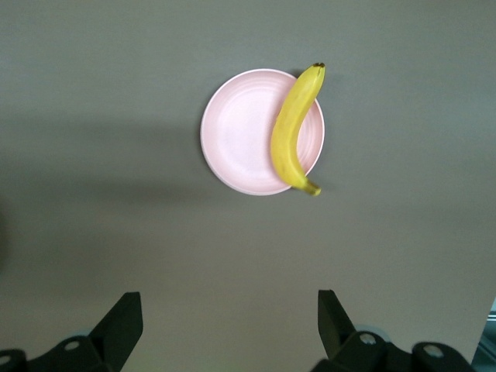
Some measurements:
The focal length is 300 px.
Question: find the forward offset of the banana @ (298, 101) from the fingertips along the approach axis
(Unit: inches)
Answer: 11.5 inches

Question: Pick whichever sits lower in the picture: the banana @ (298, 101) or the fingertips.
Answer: The fingertips

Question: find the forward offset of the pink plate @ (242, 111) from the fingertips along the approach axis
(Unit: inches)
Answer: 13.0 inches

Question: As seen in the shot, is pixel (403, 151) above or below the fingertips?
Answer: Above

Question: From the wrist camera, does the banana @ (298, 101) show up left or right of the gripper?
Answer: Right

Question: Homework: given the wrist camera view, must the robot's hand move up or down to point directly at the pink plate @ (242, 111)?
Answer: Up

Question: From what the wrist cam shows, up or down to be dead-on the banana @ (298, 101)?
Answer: Up

